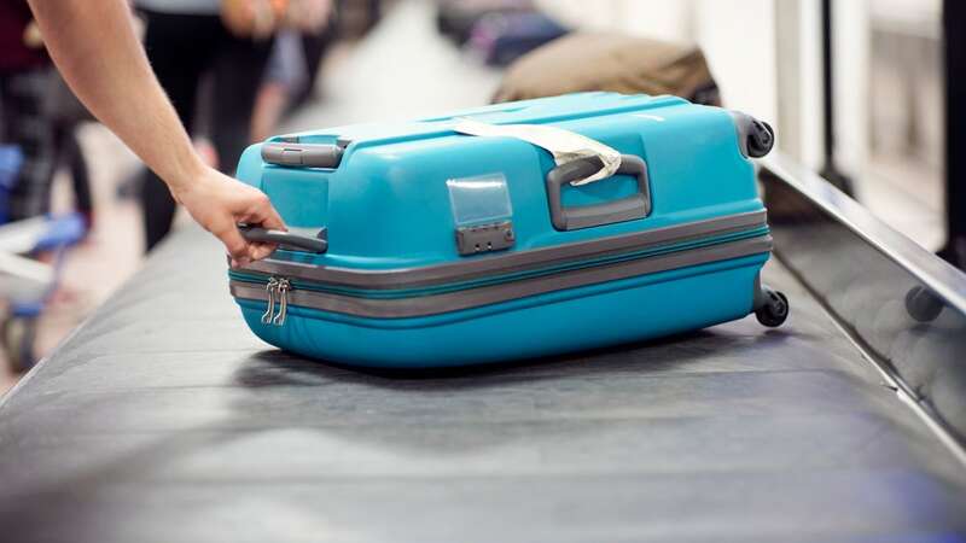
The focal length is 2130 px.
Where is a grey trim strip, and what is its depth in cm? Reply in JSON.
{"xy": [510, 290], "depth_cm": 247.1}
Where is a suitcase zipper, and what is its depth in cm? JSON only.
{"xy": [483, 281], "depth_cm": 245.4}
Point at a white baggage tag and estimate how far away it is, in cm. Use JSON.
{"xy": [552, 144], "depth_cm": 247.7}
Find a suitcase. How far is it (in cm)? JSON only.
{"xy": [510, 233], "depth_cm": 245.7}
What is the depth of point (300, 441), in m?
2.267
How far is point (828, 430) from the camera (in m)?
2.240
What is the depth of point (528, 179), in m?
2.471
